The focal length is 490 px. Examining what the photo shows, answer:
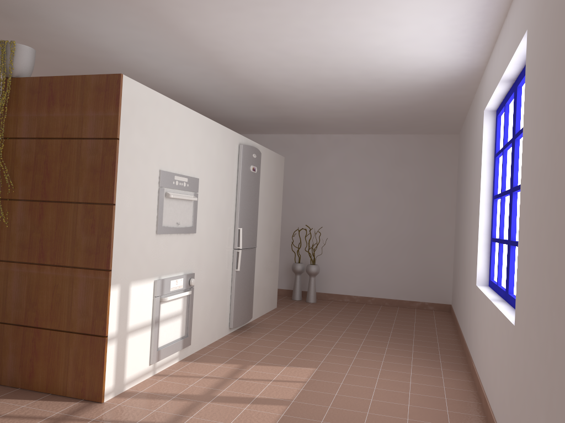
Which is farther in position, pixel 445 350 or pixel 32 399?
pixel 445 350

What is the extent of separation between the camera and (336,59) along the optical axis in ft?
13.1

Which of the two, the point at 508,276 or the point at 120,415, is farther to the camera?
the point at 508,276

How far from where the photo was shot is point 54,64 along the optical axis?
454 centimetres

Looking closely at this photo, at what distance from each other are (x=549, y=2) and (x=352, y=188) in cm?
536

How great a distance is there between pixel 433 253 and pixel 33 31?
5.53m

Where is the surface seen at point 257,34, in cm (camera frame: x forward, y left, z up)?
(356, 18, 129)

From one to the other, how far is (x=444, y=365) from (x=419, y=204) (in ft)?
10.7

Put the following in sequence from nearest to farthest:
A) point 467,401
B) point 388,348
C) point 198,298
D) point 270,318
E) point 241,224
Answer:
point 467,401
point 198,298
point 388,348
point 241,224
point 270,318

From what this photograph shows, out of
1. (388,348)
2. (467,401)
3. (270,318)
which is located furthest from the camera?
(270,318)

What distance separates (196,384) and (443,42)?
117 inches

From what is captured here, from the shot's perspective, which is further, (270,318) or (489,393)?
(270,318)

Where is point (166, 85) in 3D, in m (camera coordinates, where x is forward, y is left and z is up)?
(5.09, 1.20, 1.31)

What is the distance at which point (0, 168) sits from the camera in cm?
320

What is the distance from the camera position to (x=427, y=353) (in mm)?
4490

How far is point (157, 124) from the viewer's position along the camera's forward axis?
3.40 m

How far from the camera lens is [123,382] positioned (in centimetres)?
314

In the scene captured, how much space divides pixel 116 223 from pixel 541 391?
2.38 m

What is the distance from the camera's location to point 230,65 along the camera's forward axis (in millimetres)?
4304

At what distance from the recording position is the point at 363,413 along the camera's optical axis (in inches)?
118

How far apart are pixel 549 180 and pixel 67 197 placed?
2639 mm

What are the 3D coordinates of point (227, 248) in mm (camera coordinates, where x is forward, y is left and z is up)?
(4722, 535, -359)

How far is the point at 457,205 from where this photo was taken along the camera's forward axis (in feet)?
21.5
